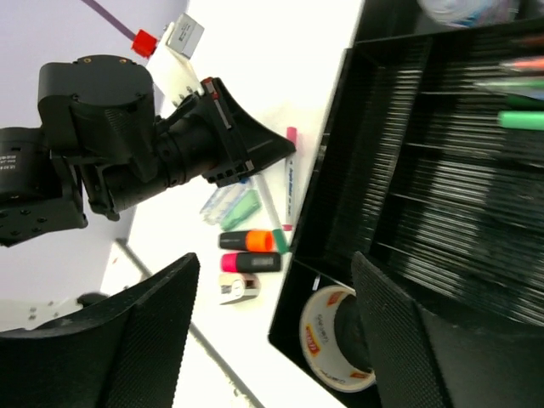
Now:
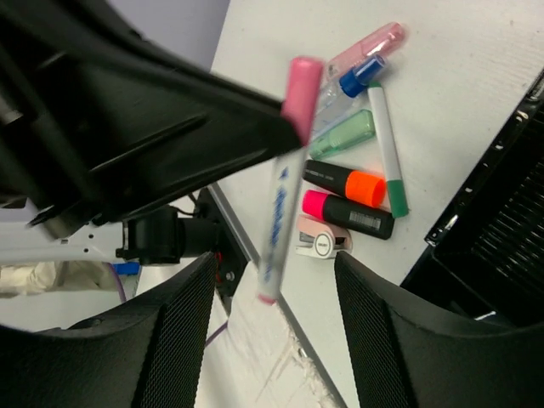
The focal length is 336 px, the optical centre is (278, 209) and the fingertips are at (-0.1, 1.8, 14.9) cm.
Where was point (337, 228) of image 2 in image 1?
[246, 274]
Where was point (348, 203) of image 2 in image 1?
[250, 254]
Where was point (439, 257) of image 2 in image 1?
[301, 260]
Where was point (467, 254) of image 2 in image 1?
[322, 260]
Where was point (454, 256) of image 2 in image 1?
[313, 260]
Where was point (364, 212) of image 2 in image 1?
[261, 256]
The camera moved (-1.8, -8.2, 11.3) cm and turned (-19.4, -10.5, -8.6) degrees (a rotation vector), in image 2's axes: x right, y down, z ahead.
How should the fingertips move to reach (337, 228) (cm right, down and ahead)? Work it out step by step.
Match in image 1: (246, 274)
Lens distortion: small
Corrected for the turn = (246, 274) rotated by (19.4, 10.5, 8.6) degrees = (307, 158)
Disparity in y = 158 - 228 = -70 px
Pixels from centre = 158 - 209 = -51 px
Depth = (focal length · move down - pixels from centre · move ahead) / disparity = (336 · (-8.2) - (-51) · 11.3) / (-70) = (-2755.2 - (-576.3)) / (-70) = -2178.9 / (-70) = 31.1 cm
Right of the camera = (x - centre x) · depth / focal length = (337 - 278) · 31.1 / 336 = 5.5 cm
Down from the camera = (y - centre y) · depth / focal length = (228 - 209) · 31.1 / 336 = 1.8 cm
Offset = (right, down, depth) - fingertips = (5.5, 1.8, 31.1) - (-0.1, 1.8, 14.9) = (5.6, 0.0, 16.2) cm
Between the fingers? no
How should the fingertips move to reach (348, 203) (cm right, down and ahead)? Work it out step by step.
Match in image 1: (250, 254)
Lens distortion: small
Corrected for the turn = (250, 254) rotated by (19.4, 10.5, 8.6) degrees = (314, 139)
Disparity in y = 139 - 203 = -64 px
Pixels from centre = 139 - 209 = -70 px
Depth = (focal length · move down - pixels from centre · move ahead) / disparity = (336 · (-8.2) - (-70) · 11.3) / (-64) = (-2755.2 - (-791)) / (-64) = -1964.2 / (-64) = 30.7 cm
Right of the camera = (x - centre x) · depth / focal length = (348 - 278) · 30.7 / 336 = 6.4 cm
Down from the camera = (y - centre y) · depth / focal length = (203 - 209) · 30.7 / 336 = -0.5 cm
Offset = (right, down, depth) - fingertips = (6.4, -0.5, 30.7) - (-0.1, 1.8, 14.9) = (6.5, -2.3, 15.8) cm
Between the fingers? no
